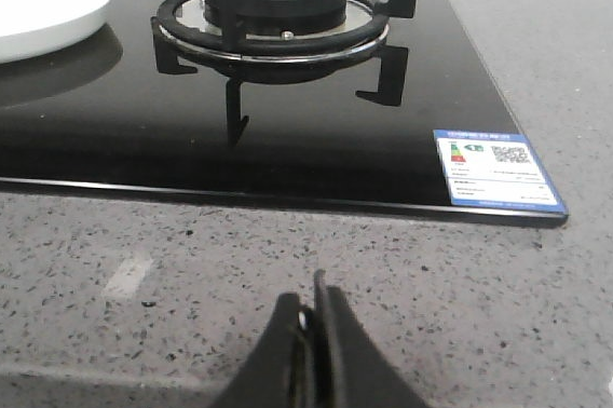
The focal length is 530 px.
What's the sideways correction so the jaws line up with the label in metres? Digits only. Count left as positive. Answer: -0.085
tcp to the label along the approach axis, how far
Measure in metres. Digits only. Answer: 0.137
